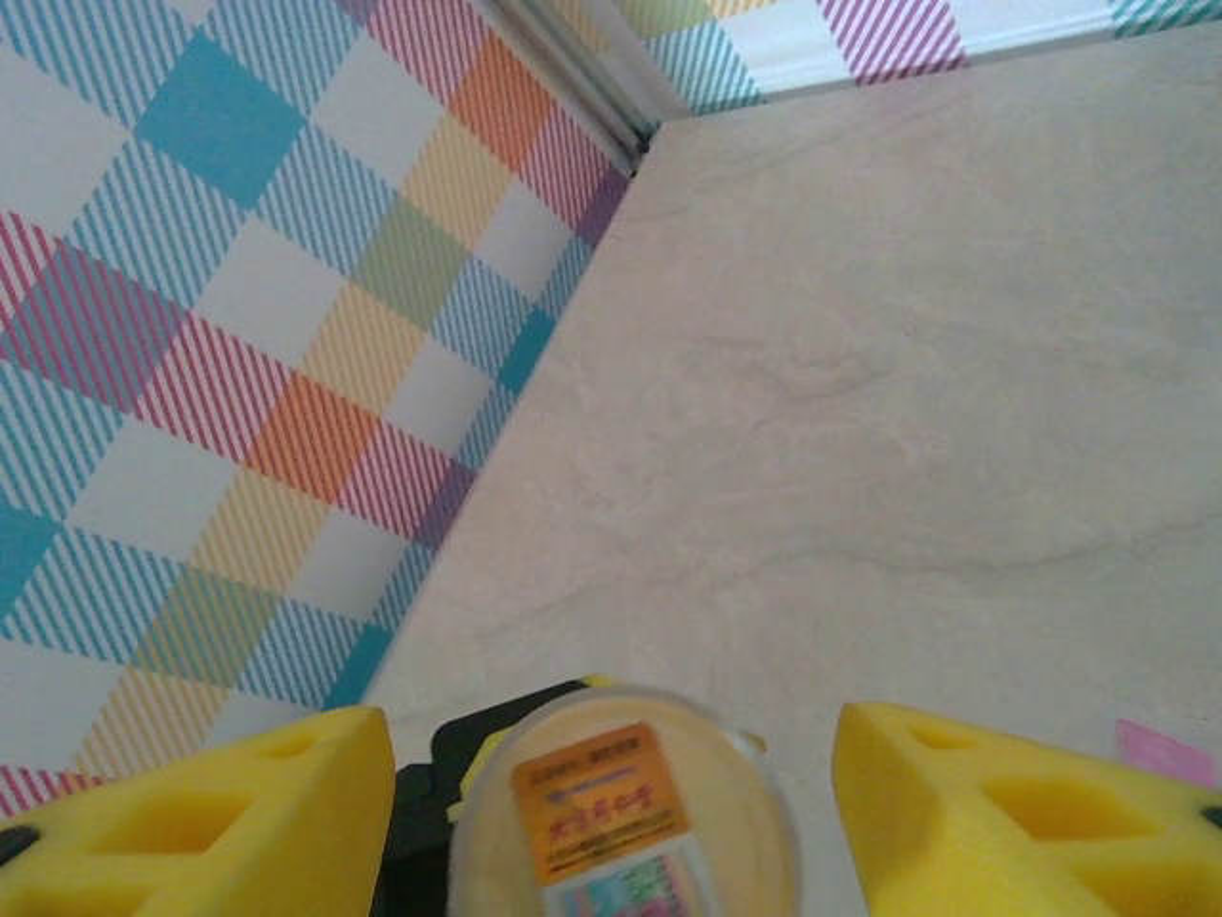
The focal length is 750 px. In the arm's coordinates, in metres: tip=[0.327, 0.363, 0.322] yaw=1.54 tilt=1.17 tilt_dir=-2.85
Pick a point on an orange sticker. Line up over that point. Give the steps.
Orange sticker: pixel (600, 801)
Spot straight below the gripper: (1077, 900)
Error right in the image: about -0.036 m
Error up in the image: about 0.004 m
Image right, in the arm's axes = (cos(yaw), sin(yaw)) = (cos(1.54), sin(1.54)) = (0.031, 1.000)
Image up, in the arm's axes = (-sin(yaw), cos(yaw)) = (-1.000, 0.031)
Move = error right * image right + error up * image up = -0.036 * (0.031, 1.000) + 0.004 * (-1.000, 0.031) = (-0.005, -0.036) m
Target = tip + move = (0.327, 0.363) + (-0.005, -0.036) = (0.322, 0.327) m
Length of the move = sqrt((-0.005)^2 + (-0.036)^2) = 0.036 m
Already lined up (within 0.02 m)? 0.036 >= 0.02, so no
